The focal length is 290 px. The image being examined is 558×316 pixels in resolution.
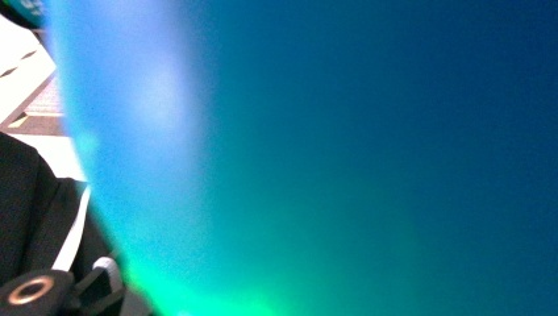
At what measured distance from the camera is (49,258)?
0.943 feet

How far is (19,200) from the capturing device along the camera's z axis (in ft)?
0.917

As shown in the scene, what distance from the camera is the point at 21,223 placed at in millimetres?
276

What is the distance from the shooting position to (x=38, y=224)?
0.972 feet

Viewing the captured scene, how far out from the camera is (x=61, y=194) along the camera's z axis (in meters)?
0.330

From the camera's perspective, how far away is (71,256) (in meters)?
0.298
